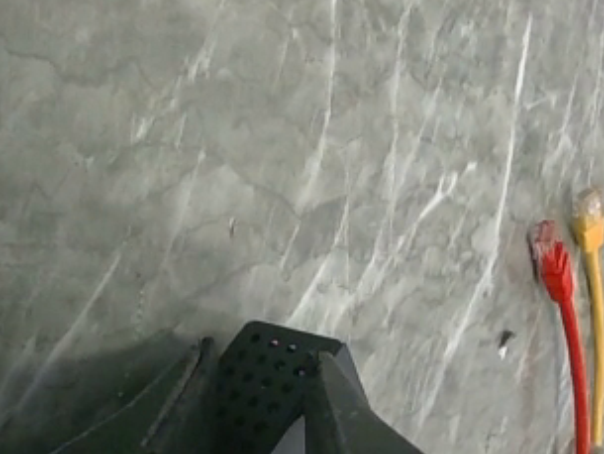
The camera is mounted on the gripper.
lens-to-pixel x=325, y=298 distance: 0.198 m
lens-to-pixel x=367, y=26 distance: 0.199 m
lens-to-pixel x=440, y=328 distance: 0.258 m
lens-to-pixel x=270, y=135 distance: 0.172 m
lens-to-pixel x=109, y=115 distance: 0.135 m
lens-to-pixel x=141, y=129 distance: 0.141 m
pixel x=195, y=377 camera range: 0.126 m
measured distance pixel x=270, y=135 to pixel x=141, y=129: 0.038 m
